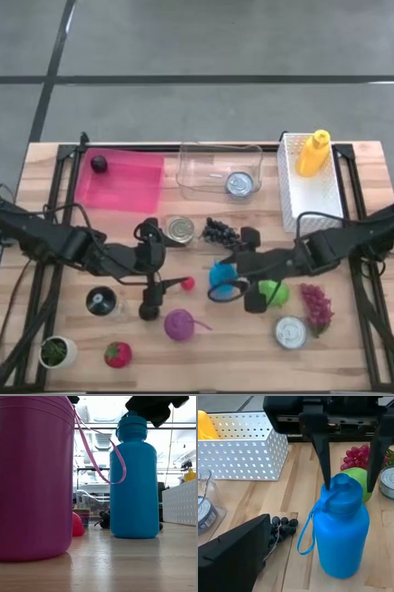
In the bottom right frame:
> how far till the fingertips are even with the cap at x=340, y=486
~3.8 inches
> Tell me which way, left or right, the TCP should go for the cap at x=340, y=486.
right
